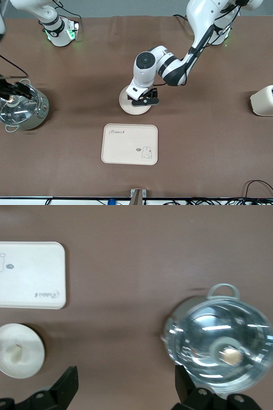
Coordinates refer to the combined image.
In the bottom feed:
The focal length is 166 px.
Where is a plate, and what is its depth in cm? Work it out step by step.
Pixel: (29, 354)
Endpoints: (22, 324), (22, 378)
Apparent size = 378 - 324 = 54 px
Actual size ≈ 19.7 cm
Depth = focal length × actual size / apparent size = 166 × 19.7 / 54 = 60.6 cm
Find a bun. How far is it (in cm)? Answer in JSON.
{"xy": [13, 354], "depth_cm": 58.6}
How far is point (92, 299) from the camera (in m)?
0.55
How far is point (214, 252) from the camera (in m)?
0.50
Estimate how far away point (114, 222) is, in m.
0.52
